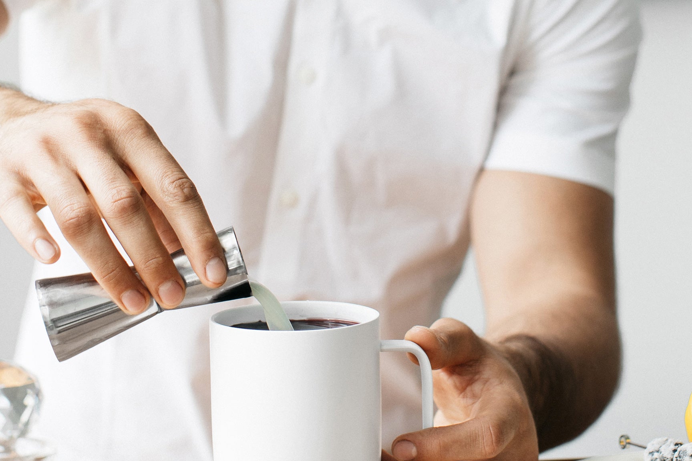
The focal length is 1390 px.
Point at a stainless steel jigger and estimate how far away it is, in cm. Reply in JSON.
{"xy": [105, 319], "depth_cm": 68.6}
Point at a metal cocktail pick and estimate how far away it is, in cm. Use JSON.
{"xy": [672, 455], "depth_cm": 73.0}
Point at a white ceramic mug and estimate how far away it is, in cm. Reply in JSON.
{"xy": [302, 426], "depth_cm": 65.7}
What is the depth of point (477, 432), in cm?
71.7
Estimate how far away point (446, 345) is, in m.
0.73
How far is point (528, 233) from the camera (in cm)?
106.2
